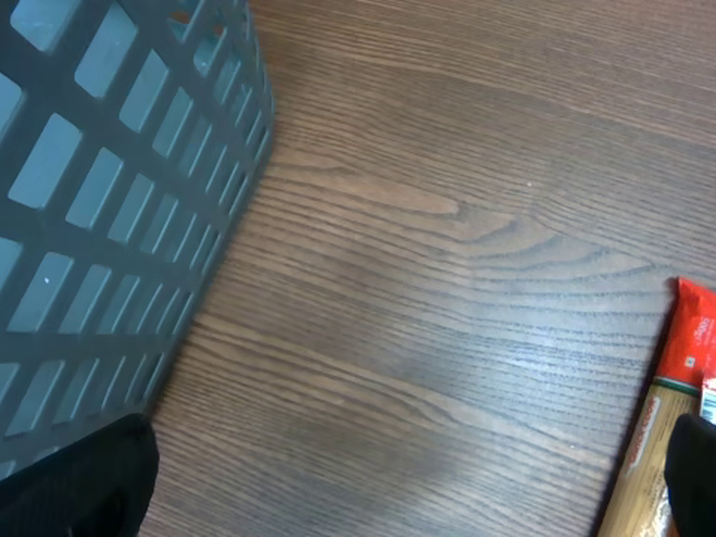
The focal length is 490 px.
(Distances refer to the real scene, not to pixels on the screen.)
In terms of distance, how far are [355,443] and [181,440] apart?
0.108 metres

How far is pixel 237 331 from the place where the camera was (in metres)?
0.318

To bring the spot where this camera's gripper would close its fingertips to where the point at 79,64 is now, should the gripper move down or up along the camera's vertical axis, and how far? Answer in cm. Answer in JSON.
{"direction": "up", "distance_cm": 9.0}

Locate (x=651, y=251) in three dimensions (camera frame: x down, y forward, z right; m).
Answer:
(-0.011, 0.298, 0.191)

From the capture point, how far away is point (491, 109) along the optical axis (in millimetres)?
328

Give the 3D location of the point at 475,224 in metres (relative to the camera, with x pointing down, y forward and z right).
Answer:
(-0.029, 0.314, 0.078)

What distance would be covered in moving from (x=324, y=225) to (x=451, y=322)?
0.105 m

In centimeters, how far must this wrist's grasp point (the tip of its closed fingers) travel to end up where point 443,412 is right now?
21.2

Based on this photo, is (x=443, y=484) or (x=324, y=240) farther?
(x=324, y=240)

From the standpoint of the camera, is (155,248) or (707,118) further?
(707,118)

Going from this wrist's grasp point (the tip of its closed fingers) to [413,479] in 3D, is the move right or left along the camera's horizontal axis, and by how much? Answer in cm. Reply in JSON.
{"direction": "right", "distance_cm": 2.6}

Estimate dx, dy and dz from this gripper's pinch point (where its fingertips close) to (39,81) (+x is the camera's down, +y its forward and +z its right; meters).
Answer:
(-0.082, 0.036, -0.089)

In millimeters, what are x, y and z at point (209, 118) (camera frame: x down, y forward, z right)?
(-66, 221, -65)

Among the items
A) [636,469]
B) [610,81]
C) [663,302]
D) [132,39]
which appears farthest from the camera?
[610,81]

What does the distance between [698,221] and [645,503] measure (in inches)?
7.12

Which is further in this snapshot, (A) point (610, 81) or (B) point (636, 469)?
(A) point (610, 81)

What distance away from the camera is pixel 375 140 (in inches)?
13.10

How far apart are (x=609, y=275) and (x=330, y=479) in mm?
217

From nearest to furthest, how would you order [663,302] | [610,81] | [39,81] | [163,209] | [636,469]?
[39,81], [163,209], [636,469], [663,302], [610,81]

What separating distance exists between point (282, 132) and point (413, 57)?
0.107 metres

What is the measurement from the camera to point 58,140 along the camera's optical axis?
0.474 feet

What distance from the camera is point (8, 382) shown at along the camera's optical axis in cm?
16.1

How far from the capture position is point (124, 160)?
17.5 cm

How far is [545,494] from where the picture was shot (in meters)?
0.279

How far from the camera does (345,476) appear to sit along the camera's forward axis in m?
0.294

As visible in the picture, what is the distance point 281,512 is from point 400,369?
0.111 metres

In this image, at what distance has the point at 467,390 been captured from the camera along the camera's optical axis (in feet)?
0.968
